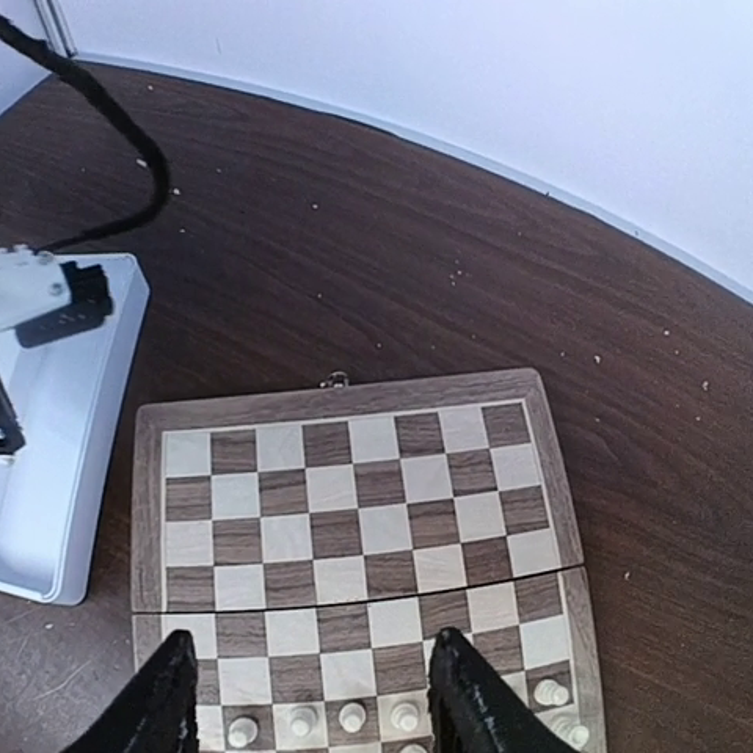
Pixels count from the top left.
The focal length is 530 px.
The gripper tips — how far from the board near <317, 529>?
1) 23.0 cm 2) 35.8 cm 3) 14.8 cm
1)

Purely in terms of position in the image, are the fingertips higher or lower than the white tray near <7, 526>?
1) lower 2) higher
1)

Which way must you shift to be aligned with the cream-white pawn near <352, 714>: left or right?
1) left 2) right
2)

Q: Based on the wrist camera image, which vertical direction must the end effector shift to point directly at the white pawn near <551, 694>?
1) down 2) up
1)

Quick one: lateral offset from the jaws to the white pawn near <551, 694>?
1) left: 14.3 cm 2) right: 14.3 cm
2)

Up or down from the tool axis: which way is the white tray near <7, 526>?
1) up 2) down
2)

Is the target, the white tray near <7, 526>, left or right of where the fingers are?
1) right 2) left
2)

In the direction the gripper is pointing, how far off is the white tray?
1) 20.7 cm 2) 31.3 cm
1)

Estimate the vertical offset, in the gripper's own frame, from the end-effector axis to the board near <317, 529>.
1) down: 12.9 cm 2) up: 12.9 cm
1)

